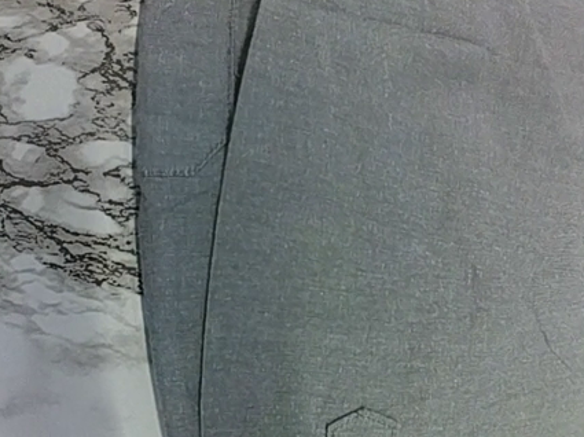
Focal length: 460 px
real distance the surface at (559, 303) to the surface at (333, 375): 0.133 metres
farther from camera (the surface at (281, 270) vs the surface at (485, 221)): the surface at (485, 221)
the surface at (253, 10) depth: 0.168 metres
the surface at (253, 10) → the surface at (281, 270) length: 0.100 metres
further back: the surface at (559, 303) or the surface at (318, 99): the surface at (559, 303)
distance camera to the surface at (129, 44): 0.151 metres
Euclidean the surface at (129, 44)–the surface at (485, 221): 0.162 metres
